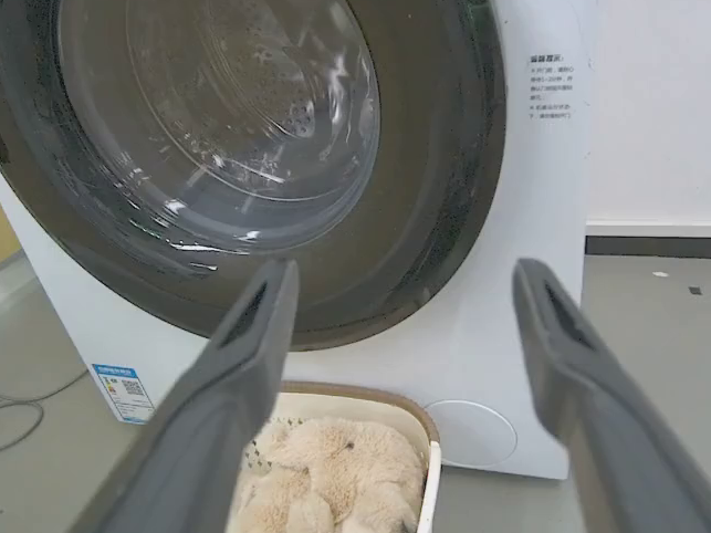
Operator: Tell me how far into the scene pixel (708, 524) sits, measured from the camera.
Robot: 2.3 in.
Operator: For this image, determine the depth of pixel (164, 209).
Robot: 22.6 in.
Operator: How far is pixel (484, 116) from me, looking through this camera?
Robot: 13.9 in.
